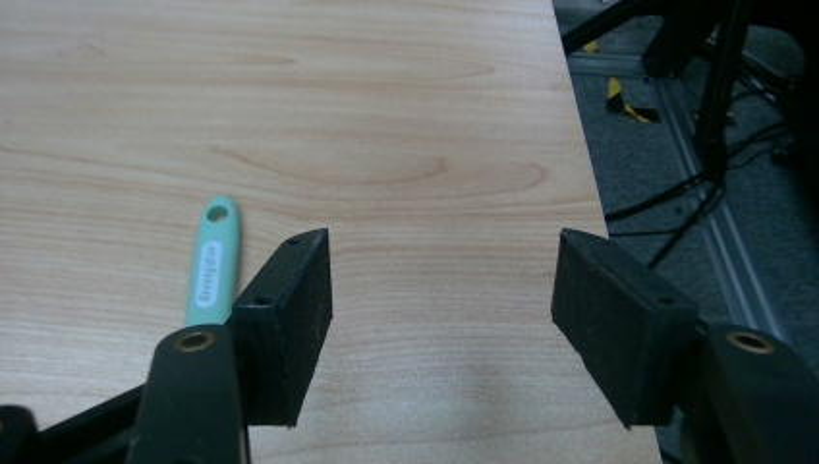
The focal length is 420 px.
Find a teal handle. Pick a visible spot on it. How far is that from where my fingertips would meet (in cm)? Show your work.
Where the fingertips would meet: pixel (441, 256), depth ≈ 11.2 cm
Teal handle: pixel (211, 287), depth ≈ 13.7 cm
Forward = object depth - fingertip depth = 13.7 - 11.2 = 2.5 cm
Right of the fingertips ≈ -7.3 cm
Down from the fingertips ≈ 1.2 cm
Straight-line distance = √(forward² + right² + down²) = √(2.5² + (-7.3)² + 1.2²) = 7.8 cm
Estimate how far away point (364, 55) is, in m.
0.209
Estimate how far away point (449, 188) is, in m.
0.171
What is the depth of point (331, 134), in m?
0.182
